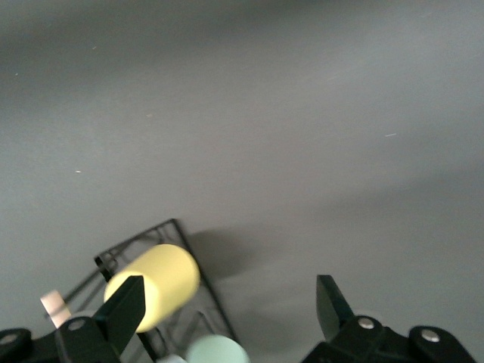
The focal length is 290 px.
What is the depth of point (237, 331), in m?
0.445
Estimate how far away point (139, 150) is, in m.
0.404
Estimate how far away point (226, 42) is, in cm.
37.7
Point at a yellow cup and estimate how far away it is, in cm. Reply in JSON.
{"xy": [156, 283], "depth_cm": 28.1}
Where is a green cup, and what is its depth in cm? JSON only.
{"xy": [218, 352], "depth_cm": 34.8}
